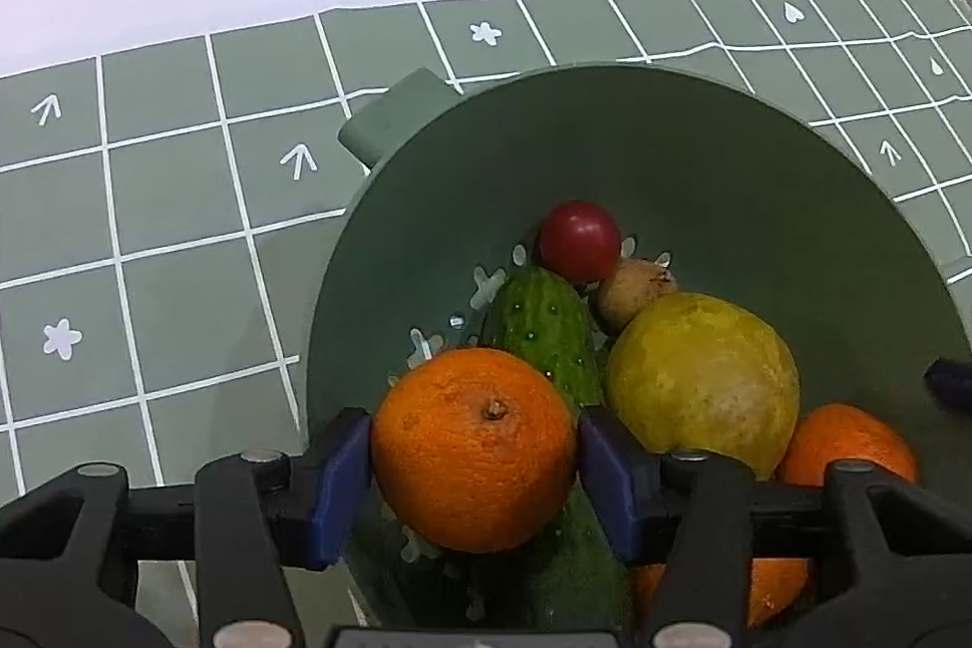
Planning a pinch grasp on the red fruit at pixel (x=580, y=239): how wide is it (centimetres)?
2.7 cm
Where along the depth axis is the green bowl at pixel (x=763, y=221), counting from the camera (centimetres)?
24.2 cm
